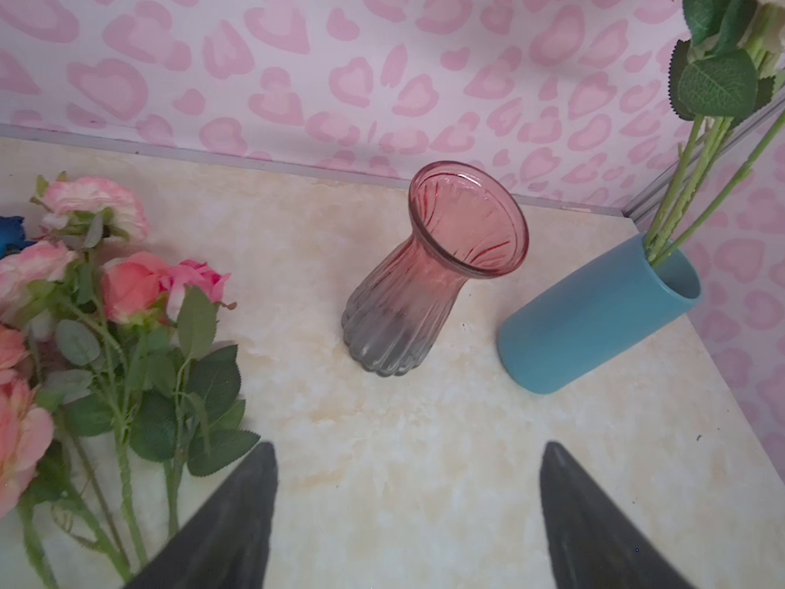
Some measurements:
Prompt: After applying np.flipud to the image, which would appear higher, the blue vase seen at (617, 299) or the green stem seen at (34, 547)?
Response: The green stem.

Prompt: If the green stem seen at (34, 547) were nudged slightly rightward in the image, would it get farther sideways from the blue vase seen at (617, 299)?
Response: No.

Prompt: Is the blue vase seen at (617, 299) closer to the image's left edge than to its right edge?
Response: No.

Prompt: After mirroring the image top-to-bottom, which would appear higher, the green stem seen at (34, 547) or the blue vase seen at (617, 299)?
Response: The green stem.

